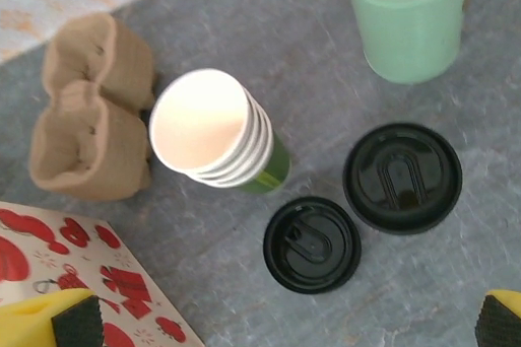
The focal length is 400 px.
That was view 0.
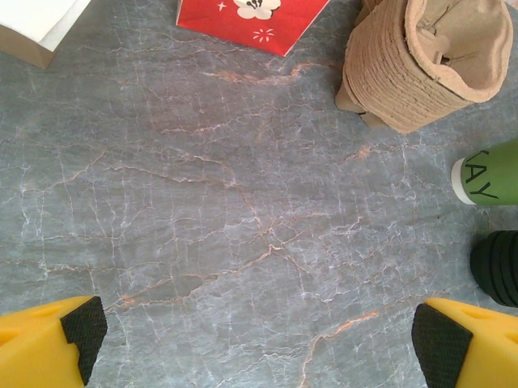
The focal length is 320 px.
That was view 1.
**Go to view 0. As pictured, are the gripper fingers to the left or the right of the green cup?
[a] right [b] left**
b

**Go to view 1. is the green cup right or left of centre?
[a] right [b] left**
a

